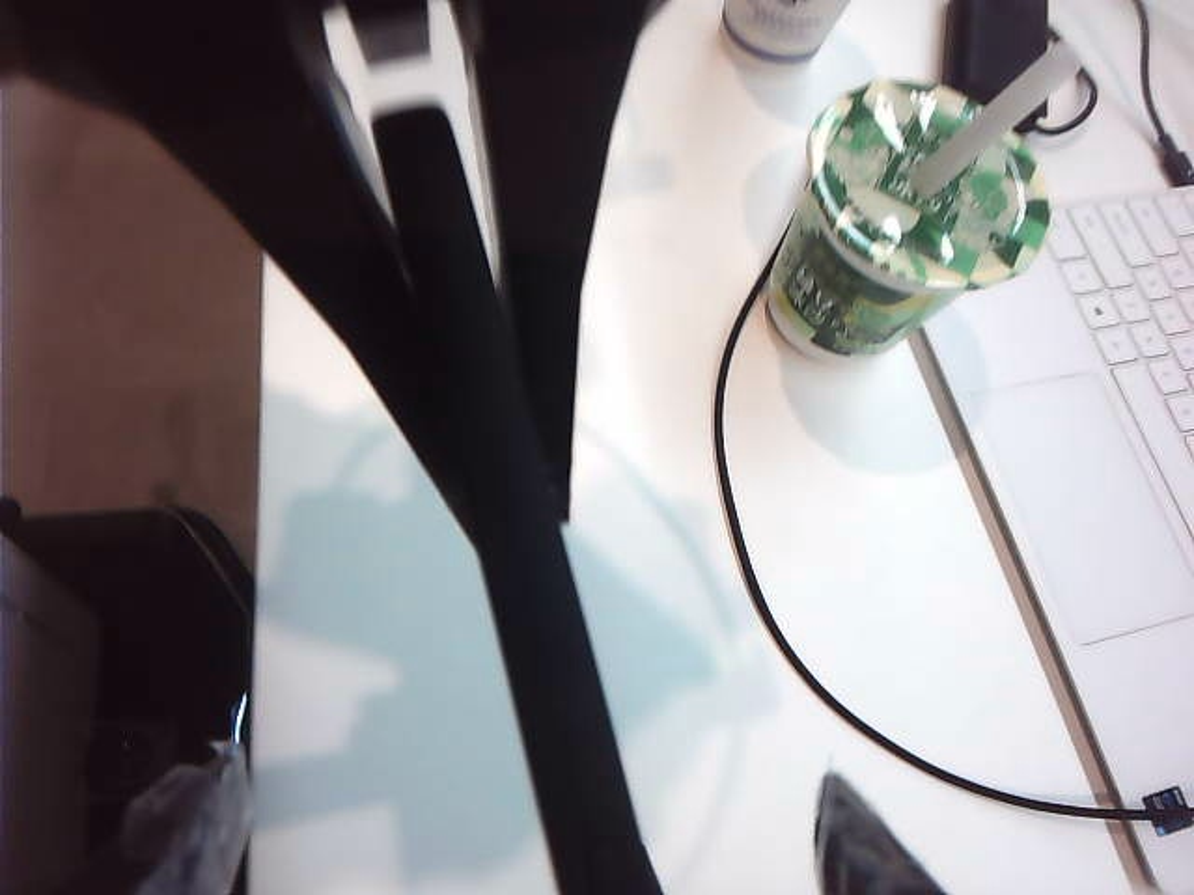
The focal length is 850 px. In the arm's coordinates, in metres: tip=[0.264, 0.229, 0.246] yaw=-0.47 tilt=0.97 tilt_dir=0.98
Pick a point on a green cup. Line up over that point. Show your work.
Green cup: at (872, 256)
Going straight down, the gripper lands at: (528, 774)
Error right in the picture ~ 0.118 m
Error up in the picture ~ 0.172 m
Picture right, in the arm's axes = (cos(yaw), sin(yaw)) = (cos(-0.47), sin(-0.47)) = (0.892, -0.453)
Picture up, in the arm's axes = (-sin(yaw), cos(yaw)) = (0.453, 0.892)
Move = error right * picture right + error up * picture up = 0.118 * (0.892, -0.453) + 0.172 * (0.453, 0.892) = (0.183, 0.100) m
Target = tip + move = (0.264, 0.229) + (0.183, 0.100) = (0.447, 0.329) m
Length of the move = sqrt(0.183**2 + 0.100**2) = 0.209 m
Lined up before the move (within 0.02 m)? 0.209 >= 0.02, so no
